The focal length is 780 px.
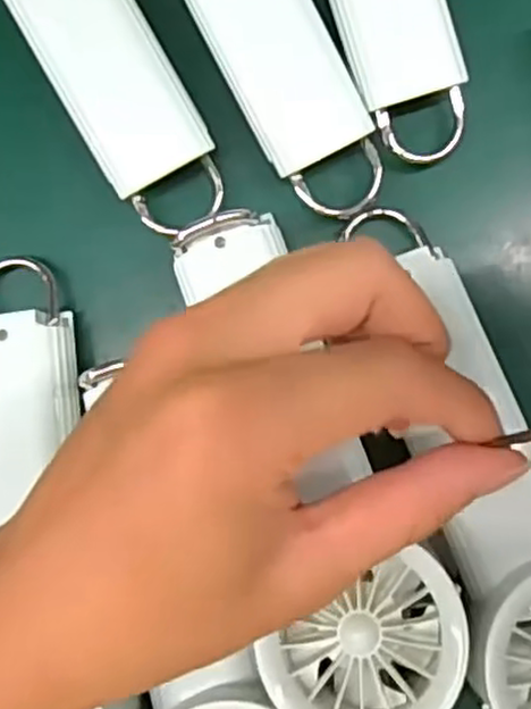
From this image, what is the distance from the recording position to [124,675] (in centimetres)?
19.0

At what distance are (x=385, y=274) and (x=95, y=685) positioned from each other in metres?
0.12

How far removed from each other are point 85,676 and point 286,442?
76 millimetres

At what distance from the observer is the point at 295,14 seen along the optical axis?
27.7 cm

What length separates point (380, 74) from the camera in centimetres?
28.2

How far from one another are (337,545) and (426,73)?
0.18 m

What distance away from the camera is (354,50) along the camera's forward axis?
0.928 ft

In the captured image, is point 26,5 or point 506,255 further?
point 506,255

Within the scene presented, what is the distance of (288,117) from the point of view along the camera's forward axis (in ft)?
0.92

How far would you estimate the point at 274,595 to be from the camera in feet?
0.60

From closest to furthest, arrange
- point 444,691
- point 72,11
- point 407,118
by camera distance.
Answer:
point 444,691 → point 72,11 → point 407,118

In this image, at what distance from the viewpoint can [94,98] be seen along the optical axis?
0.901 ft

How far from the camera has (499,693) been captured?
241 millimetres

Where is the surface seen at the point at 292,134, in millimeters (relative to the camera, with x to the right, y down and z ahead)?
(10, -81, 280)

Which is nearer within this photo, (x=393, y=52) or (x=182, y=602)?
(x=182, y=602)

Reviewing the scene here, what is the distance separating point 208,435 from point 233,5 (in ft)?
0.61

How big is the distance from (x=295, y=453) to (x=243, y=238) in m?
0.13

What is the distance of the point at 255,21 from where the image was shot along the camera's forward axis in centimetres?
27.6

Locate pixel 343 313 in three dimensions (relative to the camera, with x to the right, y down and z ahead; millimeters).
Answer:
(18, -10, 182)

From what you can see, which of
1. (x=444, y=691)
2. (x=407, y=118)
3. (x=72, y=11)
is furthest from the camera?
(x=407, y=118)

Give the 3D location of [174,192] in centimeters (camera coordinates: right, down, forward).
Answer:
(-3.6, -6.4, 30.3)

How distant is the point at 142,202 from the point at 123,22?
65 millimetres
